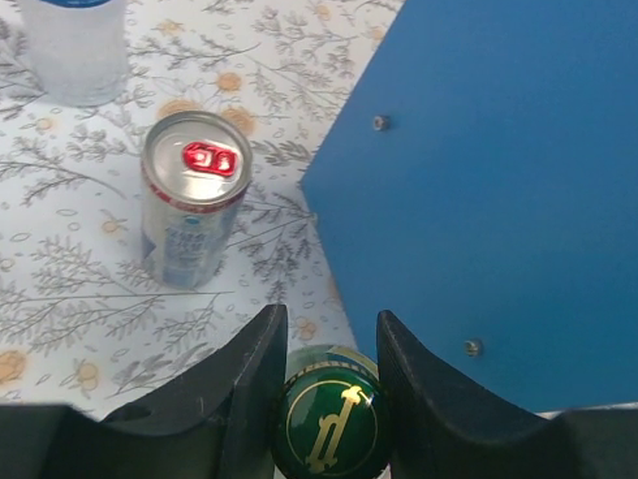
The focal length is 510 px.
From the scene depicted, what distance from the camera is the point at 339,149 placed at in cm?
33.8

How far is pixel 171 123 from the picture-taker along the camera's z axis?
245 millimetres

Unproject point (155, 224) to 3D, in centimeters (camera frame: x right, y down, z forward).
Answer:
(-8.3, -0.8, 26.4)

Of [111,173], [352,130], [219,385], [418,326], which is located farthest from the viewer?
[111,173]

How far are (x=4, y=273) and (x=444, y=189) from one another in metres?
0.271

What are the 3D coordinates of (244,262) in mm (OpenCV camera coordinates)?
(-54, 17, 372)

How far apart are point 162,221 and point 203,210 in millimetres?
31

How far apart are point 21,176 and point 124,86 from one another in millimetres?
99

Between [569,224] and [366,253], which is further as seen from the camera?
[366,253]

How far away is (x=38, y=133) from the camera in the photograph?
1.184 ft

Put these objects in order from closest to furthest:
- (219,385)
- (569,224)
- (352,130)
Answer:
(219,385)
(569,224)
(352,130)

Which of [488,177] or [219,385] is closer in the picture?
[219,385]

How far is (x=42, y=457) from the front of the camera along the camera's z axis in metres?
0.032

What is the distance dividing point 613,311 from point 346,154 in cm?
19.5

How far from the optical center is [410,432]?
74 mm

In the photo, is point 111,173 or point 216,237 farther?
point 111,173

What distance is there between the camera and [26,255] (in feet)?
1.078

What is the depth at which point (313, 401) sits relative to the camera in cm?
10.3

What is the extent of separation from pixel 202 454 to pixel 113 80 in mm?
368

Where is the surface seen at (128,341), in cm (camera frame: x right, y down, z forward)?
(-12.2, 6.6, 32.8)

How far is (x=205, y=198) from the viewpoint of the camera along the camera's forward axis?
238mm

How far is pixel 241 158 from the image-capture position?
0.821 feet
